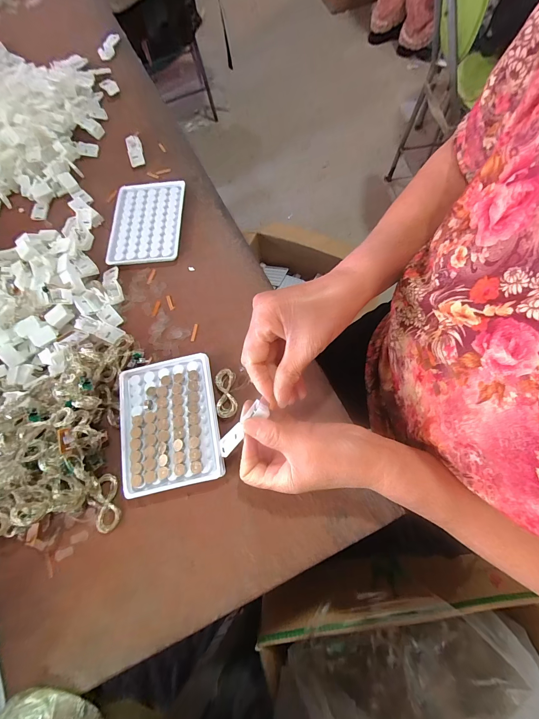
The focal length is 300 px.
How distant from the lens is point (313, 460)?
23.0 centimetres

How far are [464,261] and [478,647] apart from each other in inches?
21.19

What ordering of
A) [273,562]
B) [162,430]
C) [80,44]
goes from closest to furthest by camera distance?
1. [273,562]
2. [162,430]
3. [80,44]

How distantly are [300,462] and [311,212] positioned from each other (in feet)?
4.772

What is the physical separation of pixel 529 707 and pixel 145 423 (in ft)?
1.467

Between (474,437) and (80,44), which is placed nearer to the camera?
(474,437)

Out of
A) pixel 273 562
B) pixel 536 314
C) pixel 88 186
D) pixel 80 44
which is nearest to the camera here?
pixel 536 314

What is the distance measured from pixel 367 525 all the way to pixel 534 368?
185 mm

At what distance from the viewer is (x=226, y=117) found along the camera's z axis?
1611mm

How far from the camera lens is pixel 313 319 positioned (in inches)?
9.17

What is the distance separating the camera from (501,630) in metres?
0.363

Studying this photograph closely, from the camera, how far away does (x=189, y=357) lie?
33.3 cm

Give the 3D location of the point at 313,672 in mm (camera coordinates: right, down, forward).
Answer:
(71, 493, 441)

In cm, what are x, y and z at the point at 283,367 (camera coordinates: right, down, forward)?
(1.3, 0.9, 24.4)

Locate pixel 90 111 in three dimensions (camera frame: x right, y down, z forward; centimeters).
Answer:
(-27.6, -38.4, 52.0)

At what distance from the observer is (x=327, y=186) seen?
57.28 inches

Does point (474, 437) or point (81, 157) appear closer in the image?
point (474, 437)

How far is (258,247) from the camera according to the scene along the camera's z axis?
1.133 metres

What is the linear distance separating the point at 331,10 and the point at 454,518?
101.47 inches

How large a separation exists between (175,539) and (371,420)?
28.0 centimetres

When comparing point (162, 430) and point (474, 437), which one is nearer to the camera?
point (474, 437)

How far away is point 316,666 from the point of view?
449 millimetres

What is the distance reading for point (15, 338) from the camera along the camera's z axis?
371 millimetres
